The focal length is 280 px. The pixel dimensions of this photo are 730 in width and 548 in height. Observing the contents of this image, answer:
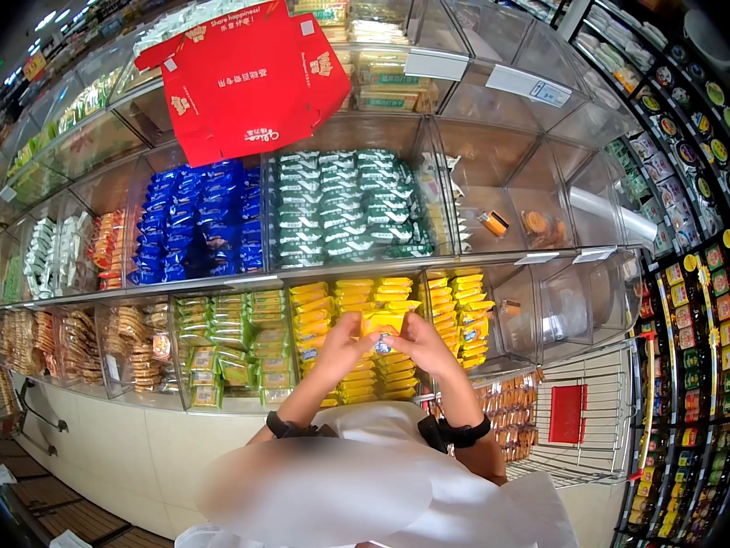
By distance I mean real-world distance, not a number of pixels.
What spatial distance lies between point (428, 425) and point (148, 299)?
0.718 m

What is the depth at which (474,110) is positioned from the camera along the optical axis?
0.651 metres

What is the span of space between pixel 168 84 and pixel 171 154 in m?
0.268

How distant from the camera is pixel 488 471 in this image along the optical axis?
29.1 centimetres

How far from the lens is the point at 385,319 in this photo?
1.280ft

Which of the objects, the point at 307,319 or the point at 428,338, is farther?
the point at 307,319

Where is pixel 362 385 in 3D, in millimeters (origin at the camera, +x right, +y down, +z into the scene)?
(-6, 243, 579)

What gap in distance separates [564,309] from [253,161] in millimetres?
1004

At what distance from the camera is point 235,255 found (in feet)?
1.578

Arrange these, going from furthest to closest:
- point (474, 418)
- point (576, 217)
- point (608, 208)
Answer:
point (576, 217) > point (608, 208) > point (474, 418)

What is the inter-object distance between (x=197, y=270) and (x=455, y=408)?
0.485 meters

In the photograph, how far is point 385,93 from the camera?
41.8cm

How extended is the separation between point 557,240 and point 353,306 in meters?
0.538

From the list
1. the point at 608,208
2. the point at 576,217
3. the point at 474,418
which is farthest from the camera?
the point at 576,217

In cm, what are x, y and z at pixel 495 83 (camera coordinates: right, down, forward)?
(21.5, -31.6, 34.7)

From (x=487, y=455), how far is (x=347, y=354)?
0.827 feet

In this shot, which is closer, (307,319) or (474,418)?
(474,418)

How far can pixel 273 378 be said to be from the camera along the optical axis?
571 millimetres

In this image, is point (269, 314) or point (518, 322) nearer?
point (269, 314)

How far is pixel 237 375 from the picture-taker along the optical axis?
0.570 m

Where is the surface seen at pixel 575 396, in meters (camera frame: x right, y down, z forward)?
(0.751, 0.429, 0.718)

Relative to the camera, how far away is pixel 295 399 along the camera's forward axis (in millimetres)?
323

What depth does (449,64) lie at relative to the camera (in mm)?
321
